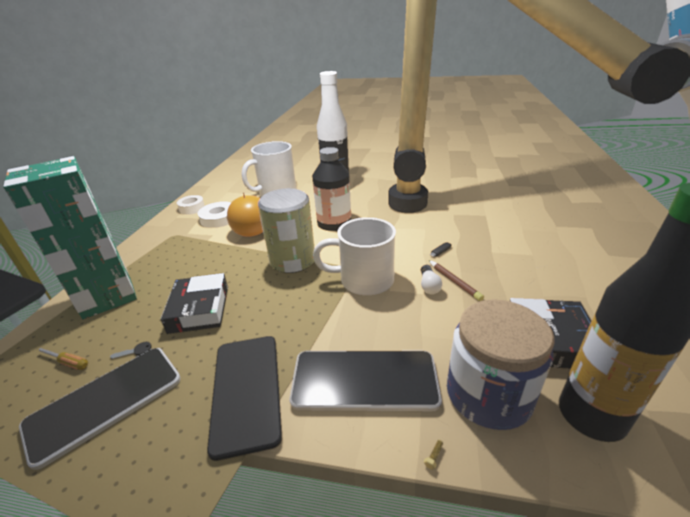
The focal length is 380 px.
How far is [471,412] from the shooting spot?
0.35 metres

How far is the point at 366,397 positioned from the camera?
0.38 metres

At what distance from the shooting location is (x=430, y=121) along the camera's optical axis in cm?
123.3

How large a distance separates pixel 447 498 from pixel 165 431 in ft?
0.89

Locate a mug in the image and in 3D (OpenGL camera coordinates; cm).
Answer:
(271,167), at (-14.8, 18.2, -76.3)

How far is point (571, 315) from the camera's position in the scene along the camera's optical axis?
0.44 metres

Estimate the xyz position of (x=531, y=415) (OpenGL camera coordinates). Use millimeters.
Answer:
(181, -152, -369)

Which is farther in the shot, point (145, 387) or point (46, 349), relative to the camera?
point (46, 349)

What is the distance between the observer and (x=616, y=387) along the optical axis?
30.8cm

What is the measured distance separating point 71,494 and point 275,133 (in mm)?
1064

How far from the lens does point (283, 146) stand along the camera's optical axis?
0.81 meters

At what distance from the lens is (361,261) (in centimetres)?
49.8

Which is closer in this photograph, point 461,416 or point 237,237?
point 461,416

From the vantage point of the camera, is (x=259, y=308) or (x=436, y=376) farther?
(x=259, y=308)

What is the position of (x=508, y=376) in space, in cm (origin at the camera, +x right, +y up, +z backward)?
(13.5, -9.8, -31.4)

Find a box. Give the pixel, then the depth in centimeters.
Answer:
[195, 304], 48.9 centimeters

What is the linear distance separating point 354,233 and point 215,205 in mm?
340

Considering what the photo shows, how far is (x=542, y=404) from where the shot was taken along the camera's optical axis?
0.38 m

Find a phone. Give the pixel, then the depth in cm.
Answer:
[95,407], 39.1 cm

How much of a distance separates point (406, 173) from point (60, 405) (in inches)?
22.95
